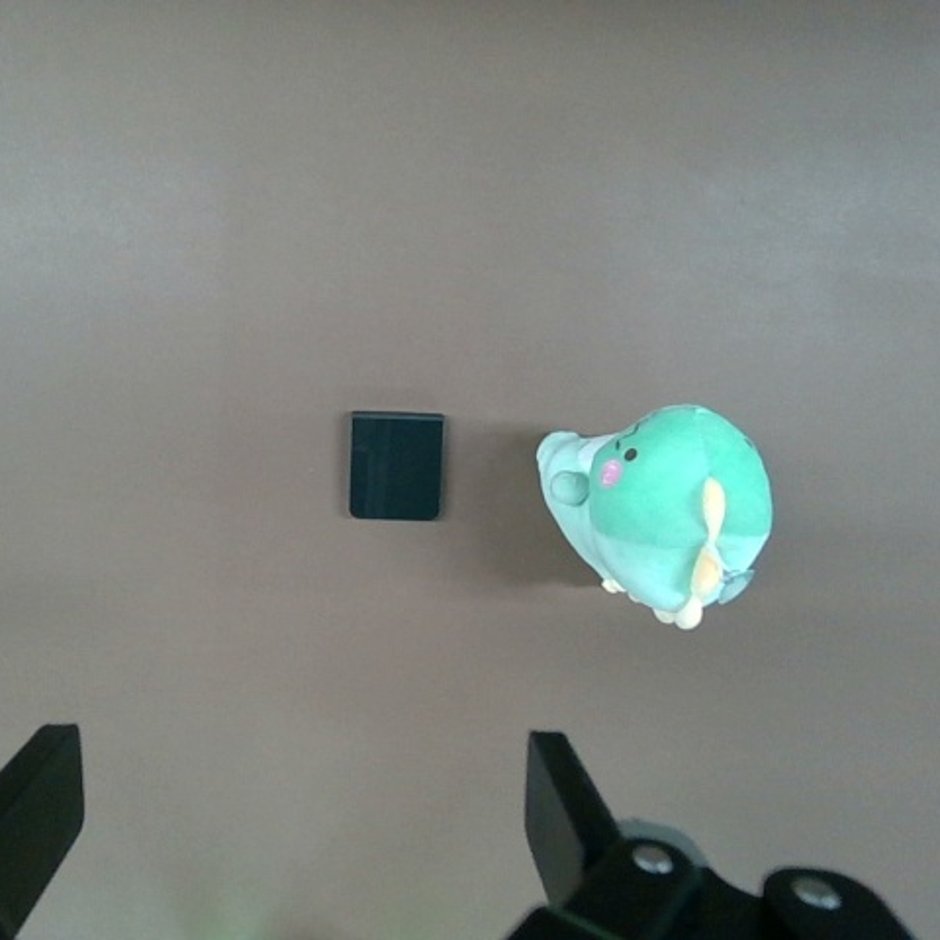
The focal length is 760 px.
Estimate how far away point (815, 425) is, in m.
0.592
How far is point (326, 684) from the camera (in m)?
0.638
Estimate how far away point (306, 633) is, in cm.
63.0
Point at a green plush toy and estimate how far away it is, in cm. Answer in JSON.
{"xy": [662, 504], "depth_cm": 42.8}
